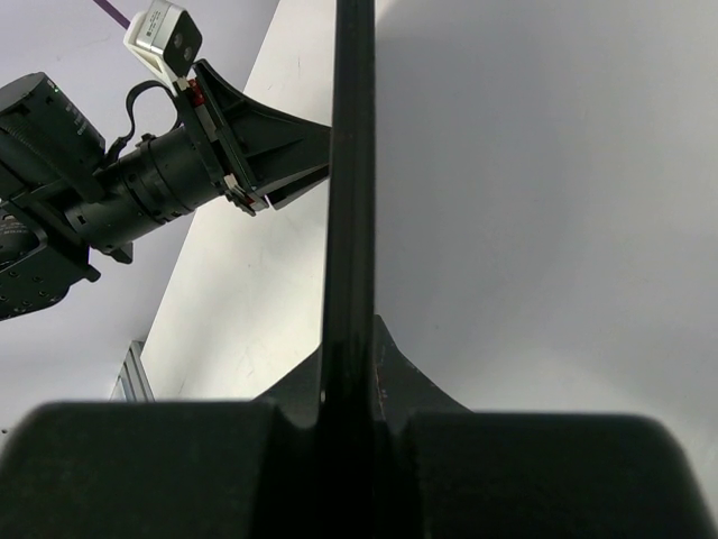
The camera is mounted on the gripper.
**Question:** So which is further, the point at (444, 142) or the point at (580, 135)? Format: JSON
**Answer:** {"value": "point at (444, 142)"}

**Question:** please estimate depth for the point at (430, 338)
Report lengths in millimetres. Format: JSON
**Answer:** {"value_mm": 296}

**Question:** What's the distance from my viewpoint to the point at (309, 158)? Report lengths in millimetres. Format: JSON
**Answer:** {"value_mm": 311}

